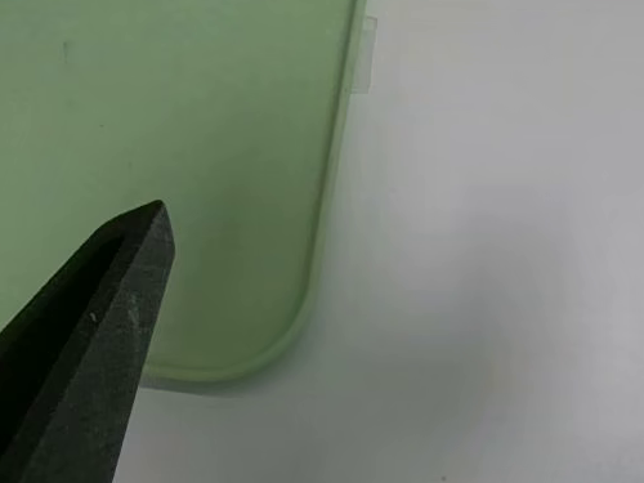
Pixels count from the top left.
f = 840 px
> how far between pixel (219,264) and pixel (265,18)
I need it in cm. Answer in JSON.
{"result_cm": 9.4}
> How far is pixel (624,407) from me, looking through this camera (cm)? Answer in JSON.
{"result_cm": 25.5}
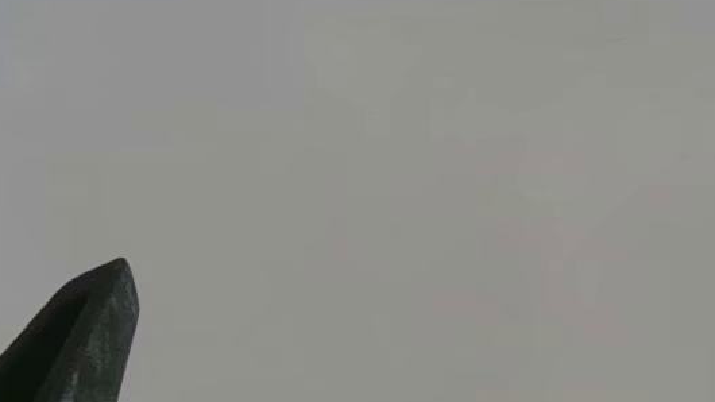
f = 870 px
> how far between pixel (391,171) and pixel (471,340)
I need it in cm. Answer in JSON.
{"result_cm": 7.1}
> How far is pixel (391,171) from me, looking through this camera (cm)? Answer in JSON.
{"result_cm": 27.5}
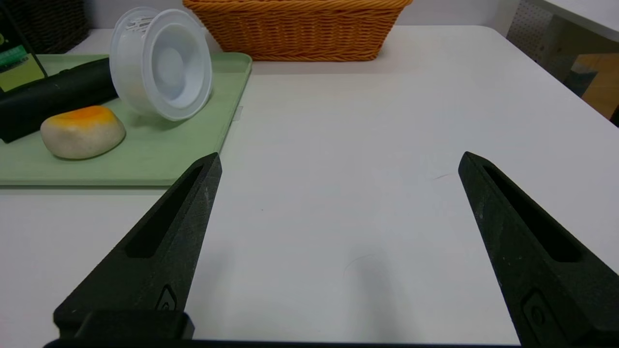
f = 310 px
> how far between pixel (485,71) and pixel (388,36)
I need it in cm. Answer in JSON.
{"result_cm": 17.3}
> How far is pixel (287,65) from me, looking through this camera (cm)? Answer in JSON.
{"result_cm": 44.4}
